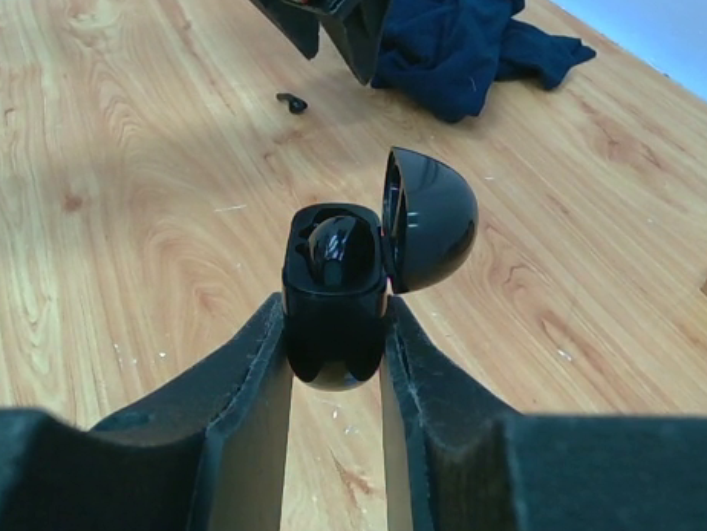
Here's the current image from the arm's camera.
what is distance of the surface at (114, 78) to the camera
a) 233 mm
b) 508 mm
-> b) 508 mm
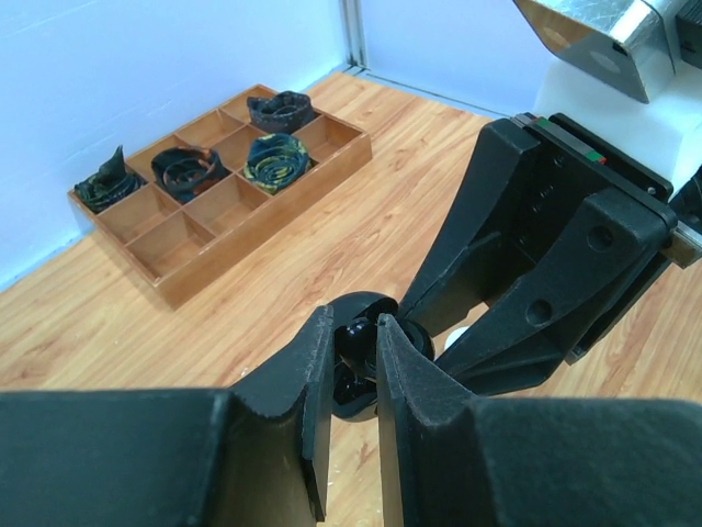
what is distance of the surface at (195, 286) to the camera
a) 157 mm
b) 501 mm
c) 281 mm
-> b) 501 mm
